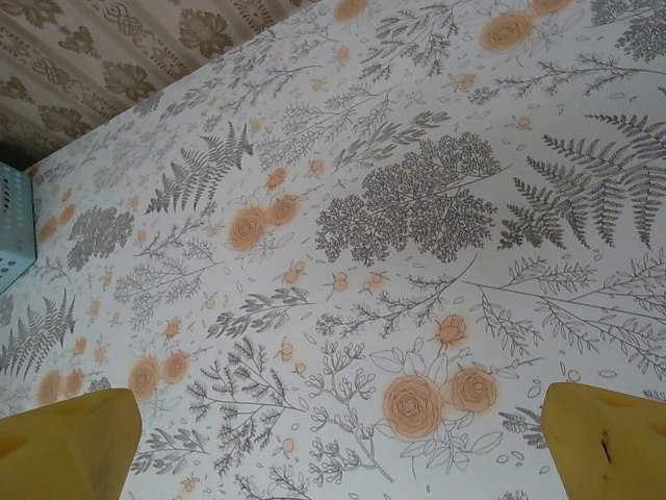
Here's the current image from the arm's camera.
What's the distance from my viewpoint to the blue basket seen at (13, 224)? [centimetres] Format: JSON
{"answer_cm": 54.5}

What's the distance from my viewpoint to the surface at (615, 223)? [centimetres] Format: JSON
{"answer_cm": 24.7}

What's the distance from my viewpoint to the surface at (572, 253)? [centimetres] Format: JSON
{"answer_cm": 25.2}

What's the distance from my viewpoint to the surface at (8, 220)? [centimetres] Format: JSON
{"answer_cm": 54.3}

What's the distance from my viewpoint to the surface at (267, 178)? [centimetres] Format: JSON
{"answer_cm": 40.0}

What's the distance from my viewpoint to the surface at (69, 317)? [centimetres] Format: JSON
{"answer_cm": 47.0}

